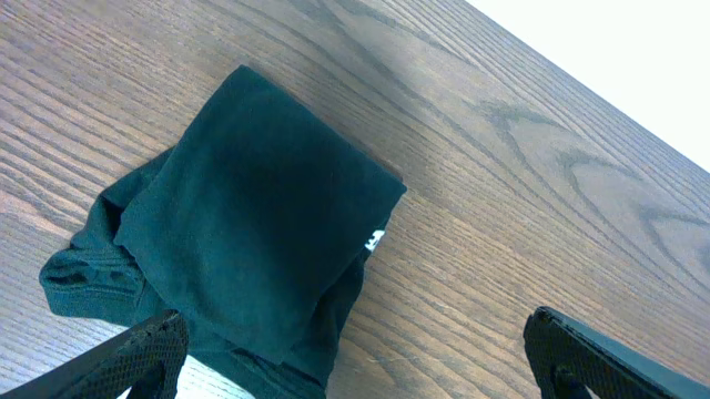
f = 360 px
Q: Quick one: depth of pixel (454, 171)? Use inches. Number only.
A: 12.5
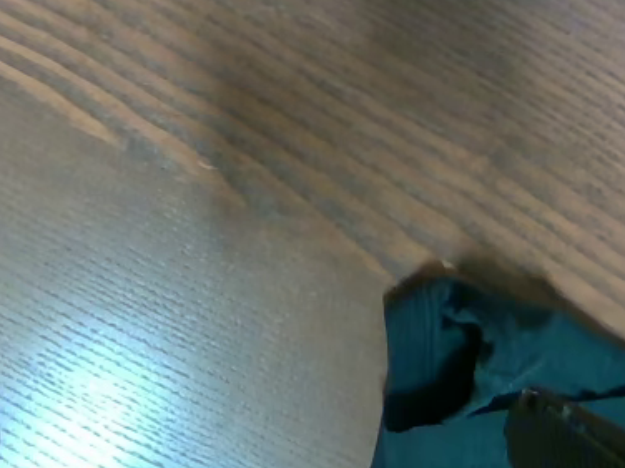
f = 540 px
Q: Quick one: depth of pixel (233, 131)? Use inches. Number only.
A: 9.5
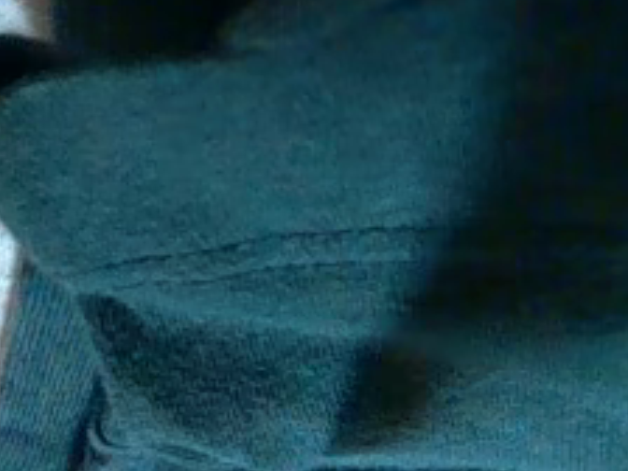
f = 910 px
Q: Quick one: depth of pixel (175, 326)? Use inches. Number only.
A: 3.8
